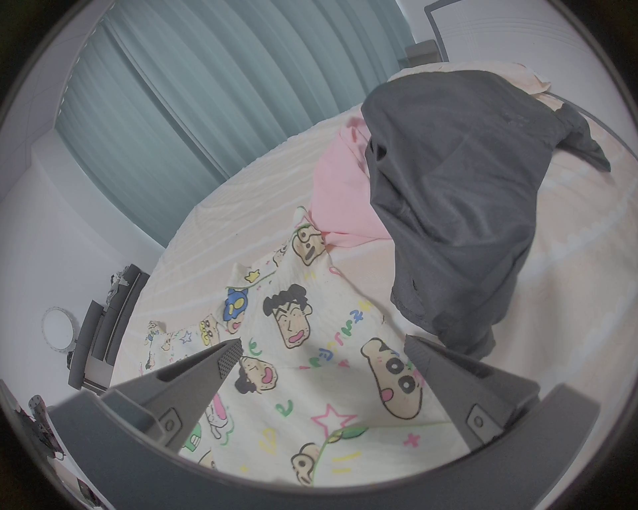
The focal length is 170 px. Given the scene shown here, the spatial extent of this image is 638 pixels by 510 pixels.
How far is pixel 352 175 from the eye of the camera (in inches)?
6.08

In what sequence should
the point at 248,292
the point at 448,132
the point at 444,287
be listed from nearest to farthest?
the point at 444,287
the point at 448,132
the point at 248,292

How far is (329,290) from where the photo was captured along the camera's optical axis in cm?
13.4

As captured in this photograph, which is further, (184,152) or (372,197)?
(184,152)

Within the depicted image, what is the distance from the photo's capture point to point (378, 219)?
0.14m

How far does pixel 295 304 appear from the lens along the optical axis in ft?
0.47

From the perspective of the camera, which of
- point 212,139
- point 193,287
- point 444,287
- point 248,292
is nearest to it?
point 444,287

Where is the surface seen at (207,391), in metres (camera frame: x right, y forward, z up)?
(-0.046, 0.051, -0.057)

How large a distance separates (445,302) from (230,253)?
324 millimetres

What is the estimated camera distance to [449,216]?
0.08 meters

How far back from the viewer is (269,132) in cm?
104.6

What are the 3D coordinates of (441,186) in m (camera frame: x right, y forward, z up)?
(0.078, 0.091, 0.043)

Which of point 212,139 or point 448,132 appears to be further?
point 212,139

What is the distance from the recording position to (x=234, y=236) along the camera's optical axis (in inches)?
13.42

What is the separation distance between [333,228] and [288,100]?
124.4 centimetres

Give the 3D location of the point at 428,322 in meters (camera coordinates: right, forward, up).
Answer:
(0.063, 0.084, -0.039)

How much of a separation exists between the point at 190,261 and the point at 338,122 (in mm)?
705

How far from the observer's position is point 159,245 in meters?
1.79

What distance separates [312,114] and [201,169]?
3.267 ft

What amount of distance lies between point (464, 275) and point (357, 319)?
0.07 m

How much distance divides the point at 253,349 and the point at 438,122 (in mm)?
249

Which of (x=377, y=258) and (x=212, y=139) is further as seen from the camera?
(x=212, y=139)

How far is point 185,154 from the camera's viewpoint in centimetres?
106.5
